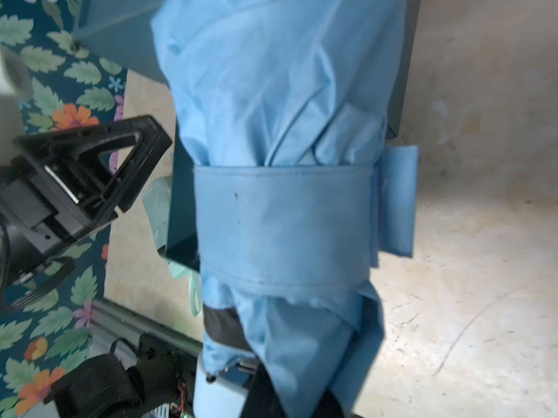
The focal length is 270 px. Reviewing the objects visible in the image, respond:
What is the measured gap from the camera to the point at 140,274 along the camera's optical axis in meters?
0.531

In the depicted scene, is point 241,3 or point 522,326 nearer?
point 241,3

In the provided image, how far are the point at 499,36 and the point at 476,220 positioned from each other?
0.157m

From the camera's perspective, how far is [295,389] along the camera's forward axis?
6.7 centimetres

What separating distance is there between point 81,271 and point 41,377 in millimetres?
204

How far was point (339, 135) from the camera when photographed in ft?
0.213

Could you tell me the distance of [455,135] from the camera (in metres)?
0.252

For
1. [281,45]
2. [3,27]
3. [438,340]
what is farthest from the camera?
[3,27]

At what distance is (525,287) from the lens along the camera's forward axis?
0.219 metres

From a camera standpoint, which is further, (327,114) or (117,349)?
(117,349)

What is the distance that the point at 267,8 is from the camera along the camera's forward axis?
0.197ft

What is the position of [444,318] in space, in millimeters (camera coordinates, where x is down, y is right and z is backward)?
(92, 151, -248)

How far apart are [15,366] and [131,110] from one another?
52.9 cm

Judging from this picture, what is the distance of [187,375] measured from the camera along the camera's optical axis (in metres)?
0.409

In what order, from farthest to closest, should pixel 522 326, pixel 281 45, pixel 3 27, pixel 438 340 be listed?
pixel 3 27 → pixel 438 340 → pixel 522 326 → pixel 281 45

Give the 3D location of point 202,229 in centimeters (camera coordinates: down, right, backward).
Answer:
(0.5, -2.2, -7.9)

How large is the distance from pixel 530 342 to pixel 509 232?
0.266 feet

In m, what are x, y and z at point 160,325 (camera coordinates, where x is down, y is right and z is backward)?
(0.191, -0.209, -0.483)

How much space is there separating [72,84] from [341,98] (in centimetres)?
73.6

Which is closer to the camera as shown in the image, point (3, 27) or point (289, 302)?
point (289, 302)

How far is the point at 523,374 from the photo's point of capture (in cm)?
21.6

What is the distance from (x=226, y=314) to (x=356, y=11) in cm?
8.2

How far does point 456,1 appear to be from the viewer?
0.850 ft
